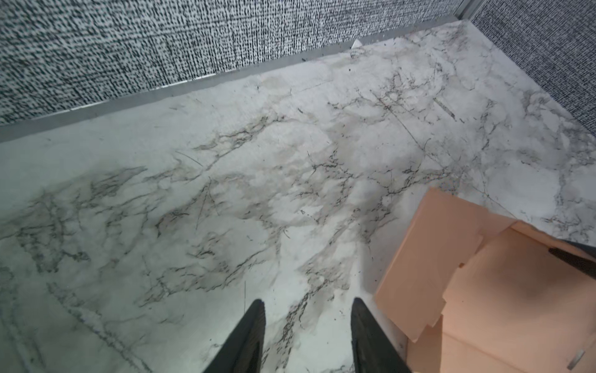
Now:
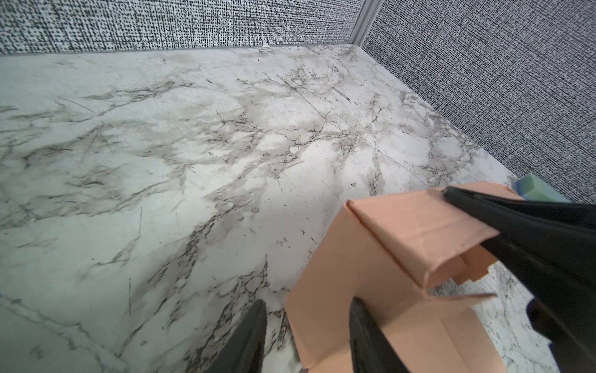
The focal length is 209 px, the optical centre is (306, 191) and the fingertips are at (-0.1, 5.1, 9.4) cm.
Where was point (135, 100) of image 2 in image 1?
[235, 147]
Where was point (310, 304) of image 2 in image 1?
out of view
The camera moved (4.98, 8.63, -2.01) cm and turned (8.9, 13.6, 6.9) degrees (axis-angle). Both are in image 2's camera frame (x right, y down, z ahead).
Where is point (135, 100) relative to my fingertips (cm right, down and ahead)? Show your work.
Same point in image 1: (235, 147)
Lens distortion: small
Without the rotation = (235, 147) rotated by (-8.9, -13.6, -6.9) degrees = (172, 190)
Disparity in y = 190 − 100 = 90 px
Pixels from centre = 190 − 191 = -1 px
Depth = (focal length × move down − pixels from centre × move ahead) / disparity = (209 × 8.63 − (-1) × (-2.01)) / 90 = (1803.67 − 2.01) / 90 = 1801.66 / 90 = 20.0 cm
Right of the camera ≈ -16.5 cm
Down from the camera ≈ -8.1 cm
From the fingertips = (right, down, depth) − fingertips = (-16.5, -8.1, 20.0) − (-0.1, 5.1, 9.4) = (-16.4, -13.2, 10.6) cm
If I closed now, would that point be between the fingertips? no
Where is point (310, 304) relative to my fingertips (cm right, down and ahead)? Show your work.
Same point in image 1: out of view, so can't triangulate
Depth by eye ≈ 12.1 cm
Right of the camera ≈ 0.2 cm
Down from the camera ≈ 6.1 cm
From the fingertips = (right, down, depth) − fingertips = (0.2, 6.1, 12.1) − (-0.1, 5.1, 9.4) = (0.3, 1.0, 2.7) cm
If I closed now, would that point be between the fingertips? no
